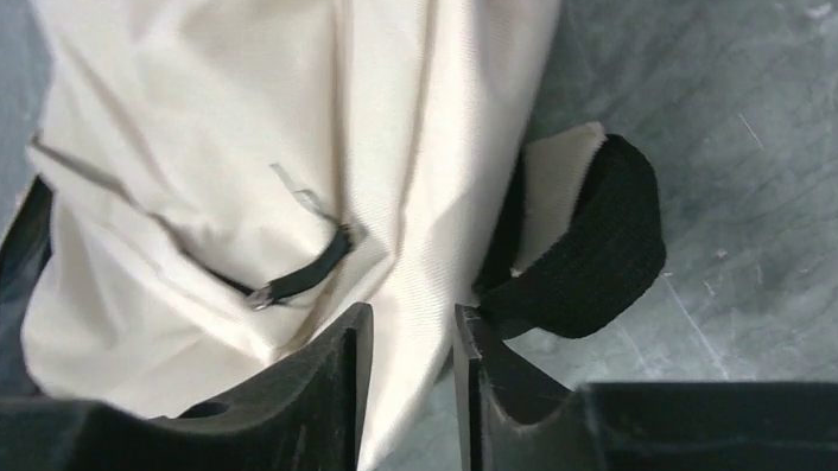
### How far does the hand need to go straight ahead to be even with the cream fabric at [351, 78]? Roughly is fine.
Approximately 0.07 metres.

### How far must the arm move sideways so the gripper is aligned with the cream fabric at [351, 78]? Roughly is fine.
Left by 0.02 metres.

### right of the claw: the black strap at [596, 271]?
Yes.

